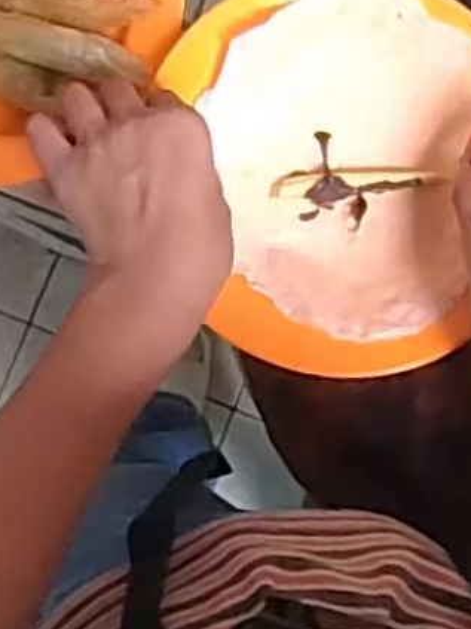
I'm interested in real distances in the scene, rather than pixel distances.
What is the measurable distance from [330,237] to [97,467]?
20.3cm

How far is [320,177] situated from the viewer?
53.6 centimetres

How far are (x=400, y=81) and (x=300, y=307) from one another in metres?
0.137

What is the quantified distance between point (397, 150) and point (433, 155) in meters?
0.019

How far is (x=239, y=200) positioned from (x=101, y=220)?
0.124 metres

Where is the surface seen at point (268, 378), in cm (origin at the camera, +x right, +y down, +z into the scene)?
(1.7, 3.3, 54.2)

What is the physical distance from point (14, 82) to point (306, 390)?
0.230 m

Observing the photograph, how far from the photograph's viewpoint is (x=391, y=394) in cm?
54.1

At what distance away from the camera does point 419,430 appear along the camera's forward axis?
54.2 centimetres

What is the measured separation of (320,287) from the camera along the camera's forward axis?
52.9cm

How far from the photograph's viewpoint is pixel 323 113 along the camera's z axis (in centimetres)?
54.4

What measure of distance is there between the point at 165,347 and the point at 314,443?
157mm

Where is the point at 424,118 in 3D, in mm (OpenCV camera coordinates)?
(104, -108, 544)

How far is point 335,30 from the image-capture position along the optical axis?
1.737 ft

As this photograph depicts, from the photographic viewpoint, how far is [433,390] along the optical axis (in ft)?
1.772

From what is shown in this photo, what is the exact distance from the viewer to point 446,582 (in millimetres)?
414

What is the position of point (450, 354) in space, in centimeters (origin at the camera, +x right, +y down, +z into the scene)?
(11.1, 2.0, 52.3)

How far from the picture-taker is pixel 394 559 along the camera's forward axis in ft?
1.372
